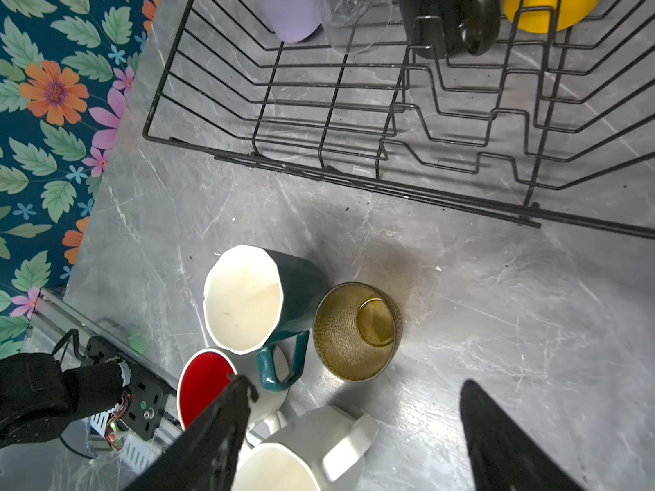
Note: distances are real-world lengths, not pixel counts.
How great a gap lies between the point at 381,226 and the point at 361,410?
18.3 centimetres

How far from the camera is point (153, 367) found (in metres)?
0.432

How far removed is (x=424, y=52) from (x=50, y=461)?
30.59 inches

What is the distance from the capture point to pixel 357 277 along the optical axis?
31.0cm

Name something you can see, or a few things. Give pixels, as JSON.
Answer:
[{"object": "olive glass", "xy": [353, 336]}]

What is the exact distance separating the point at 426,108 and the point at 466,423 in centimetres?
29.8

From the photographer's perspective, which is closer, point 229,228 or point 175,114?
point 229,228

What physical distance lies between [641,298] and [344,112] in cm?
33.6

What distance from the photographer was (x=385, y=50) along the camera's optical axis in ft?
1.090

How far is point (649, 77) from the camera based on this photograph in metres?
0.212

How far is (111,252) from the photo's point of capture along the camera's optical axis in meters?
0.526

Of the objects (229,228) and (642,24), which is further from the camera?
(229,228)

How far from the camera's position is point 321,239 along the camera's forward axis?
33.7 cm

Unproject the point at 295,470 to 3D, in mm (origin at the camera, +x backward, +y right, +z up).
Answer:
(-242, -25, -179)

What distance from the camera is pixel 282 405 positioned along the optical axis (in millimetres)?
330

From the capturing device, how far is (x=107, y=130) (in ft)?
2.091

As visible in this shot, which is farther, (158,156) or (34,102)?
(34,102)

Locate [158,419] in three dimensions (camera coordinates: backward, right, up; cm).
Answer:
(-40.3, -22.8, -22.1)
